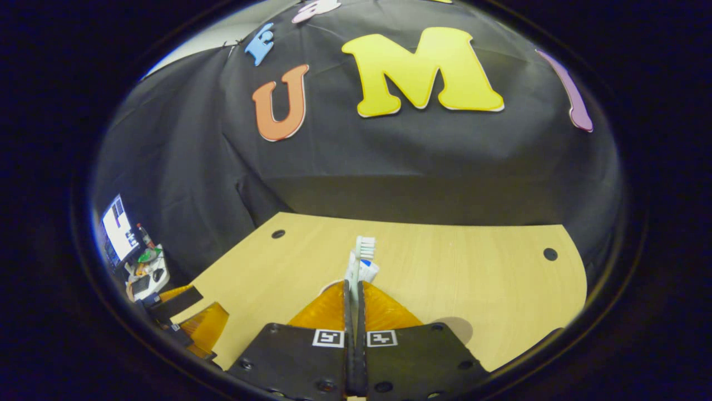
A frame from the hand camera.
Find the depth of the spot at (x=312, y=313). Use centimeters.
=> Approximately 8.7 cm.
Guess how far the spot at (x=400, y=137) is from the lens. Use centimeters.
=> Approximately 38.6 cm.
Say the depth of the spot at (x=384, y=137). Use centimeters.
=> Approximately 40.3 cm.
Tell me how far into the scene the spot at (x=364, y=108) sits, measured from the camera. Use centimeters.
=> Approximately 38.9 cm.
